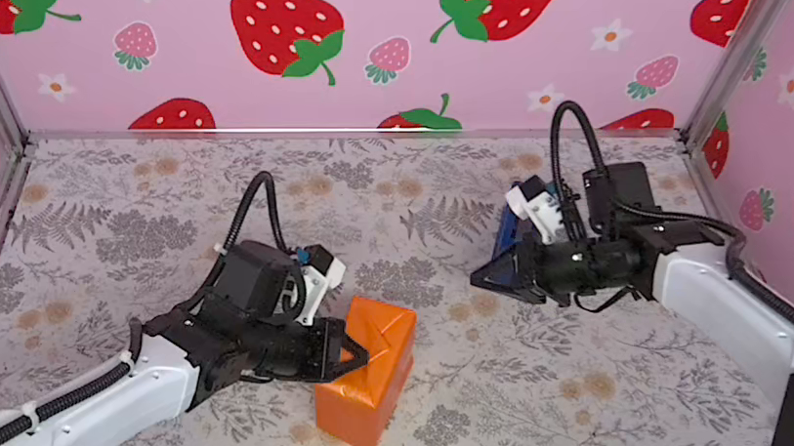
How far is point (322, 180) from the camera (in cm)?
117.9
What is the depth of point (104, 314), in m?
1.019
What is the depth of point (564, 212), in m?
0.825
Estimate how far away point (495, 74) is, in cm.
119.0
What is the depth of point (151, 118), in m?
1.273
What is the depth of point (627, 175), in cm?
73.0
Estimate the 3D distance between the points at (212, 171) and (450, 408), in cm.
54.8
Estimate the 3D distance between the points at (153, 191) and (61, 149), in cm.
19.6
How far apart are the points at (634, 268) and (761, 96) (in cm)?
60.3
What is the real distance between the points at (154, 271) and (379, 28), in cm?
51.2
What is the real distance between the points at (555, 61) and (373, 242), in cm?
43.1
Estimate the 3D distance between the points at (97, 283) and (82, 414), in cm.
56.3
